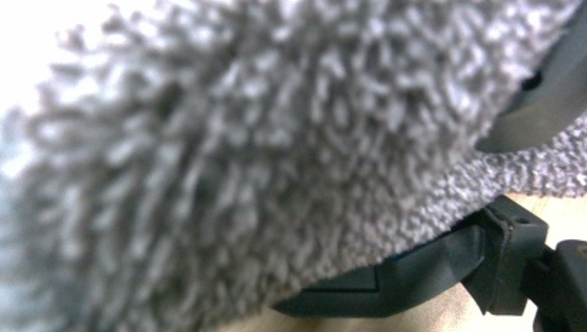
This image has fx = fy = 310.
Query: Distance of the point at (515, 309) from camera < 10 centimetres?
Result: yes
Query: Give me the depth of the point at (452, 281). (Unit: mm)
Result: roughly 64 millimetres
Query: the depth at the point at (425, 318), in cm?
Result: roughly 9.1 centimetres
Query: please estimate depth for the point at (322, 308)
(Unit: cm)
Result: roughly 6.3 centimetres
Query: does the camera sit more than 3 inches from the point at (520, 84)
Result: no
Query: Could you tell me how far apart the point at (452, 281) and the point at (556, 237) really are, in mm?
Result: roughly 68 millimetres
